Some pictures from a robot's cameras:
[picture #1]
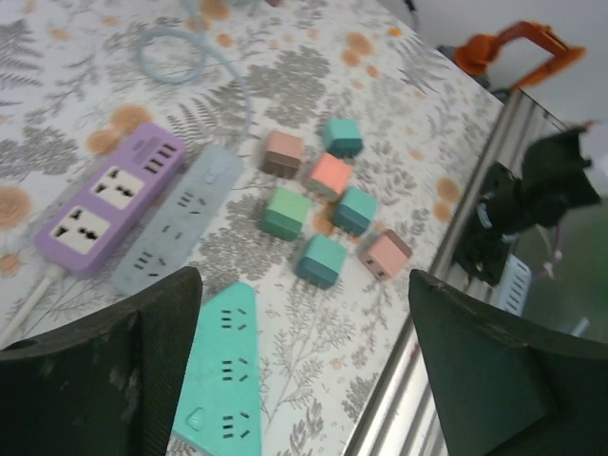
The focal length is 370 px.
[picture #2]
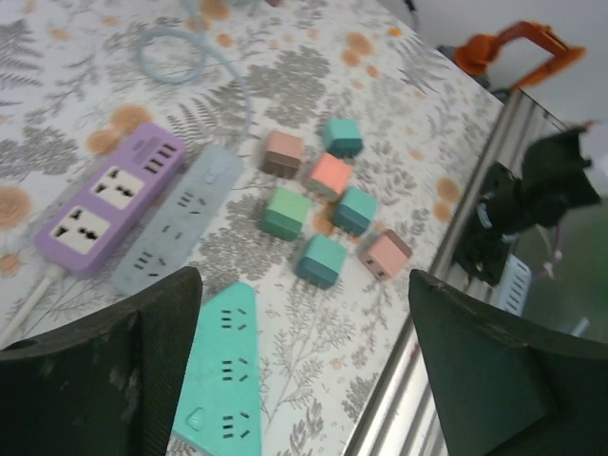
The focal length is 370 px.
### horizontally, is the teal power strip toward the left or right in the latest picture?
Left

